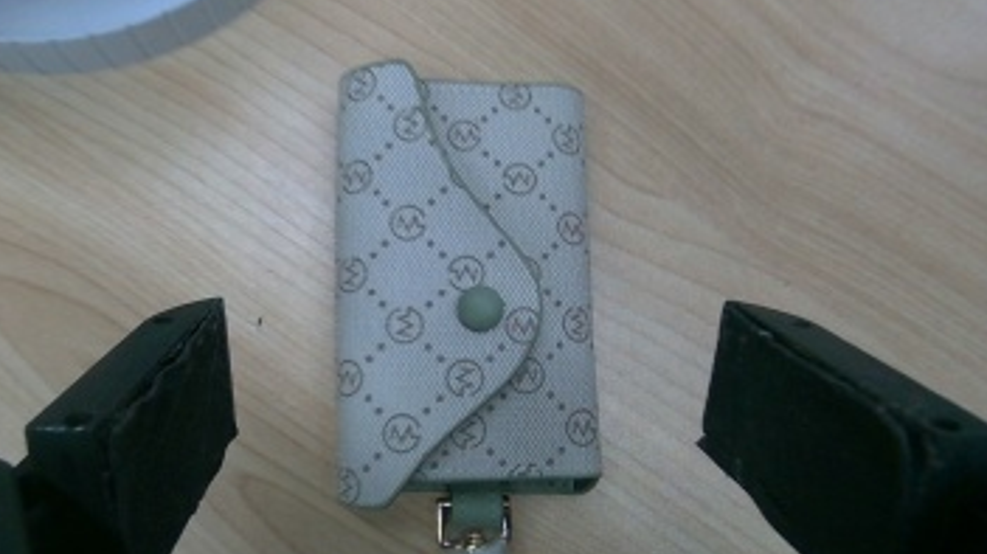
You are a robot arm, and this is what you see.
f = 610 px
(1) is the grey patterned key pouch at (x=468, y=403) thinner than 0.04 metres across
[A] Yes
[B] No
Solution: [B]
